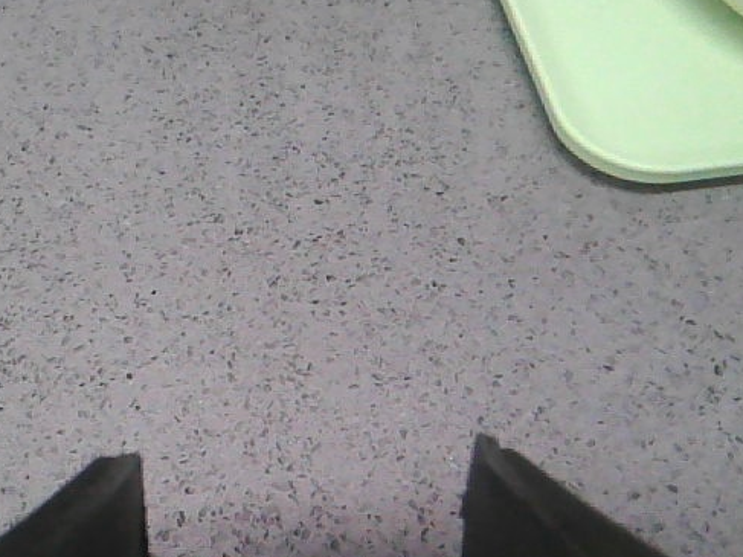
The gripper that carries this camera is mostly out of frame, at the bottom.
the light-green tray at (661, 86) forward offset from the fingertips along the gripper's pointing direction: 22 cm.
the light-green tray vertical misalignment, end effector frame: Up by 6 cm.
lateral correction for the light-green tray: Right.
